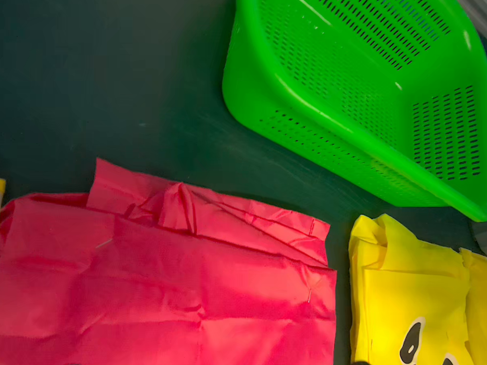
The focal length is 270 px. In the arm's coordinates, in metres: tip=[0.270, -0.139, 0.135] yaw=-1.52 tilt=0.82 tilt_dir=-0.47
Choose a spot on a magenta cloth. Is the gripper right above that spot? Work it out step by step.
Magenta cloth: at (167, 284)
Where the gripper would land: (152, 314)
Gap right in the image ≈ 0.010 m
Gap up in the image ≈ 0.017 m
Image right, in the arm's axes = (cos(yaw), sin(yaw)) = (cos(-1.52), sin(-1.52)) = (0.051, -0.999)
Image up, in the arm's axes = (-sin(yaw), cos(yaw)) = (0.999, 0.051)
Move = gap right × image right + gap up × image up = 0.010 × (0.051, -0.999) + 0.017 × (0.999, 0.051) = (0.017, -0.009) m
Target = tip + move = (0.270, -0.139) + (0.017, -0.009) = (0.287, -0.148) m
Length of the move = √(0.017² + (-0.009)²) = 0.019 m
Lined up (within 0.02 m)? 0.019 < 0.02, so yes
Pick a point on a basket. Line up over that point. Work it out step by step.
Basket: at (357, 74)
Where the gripper would land: (152, 314)
Gap right in the image ≈ 0.263 m
Gap up in the image ≈ 0.264 m
Image right, in the arm's axes = (cos(yaw), sin(yaw)) = (cos(-1.52), sin(-1.52)) = (0.051, -0.999)
Image up, in the arm's axes = (-sin(yaw), cos(yaw)) = (0.999, 0.051)
Move = gap right × image right + gap up × image up = 0.263 × (0.051, -0.999) + 0.264 × (0.999, 0.051) = (0.277, -0.249) m
Target = tip + move = (0.270, -0.139) + (0.277, -0.249) = (0.547, -0.388) m
Length of the move = √(0.277² + (-0.249)²) = 0.372 m
Lined up to begin with (within 0.02 m)? 0.372 ≥ 0.02, so no
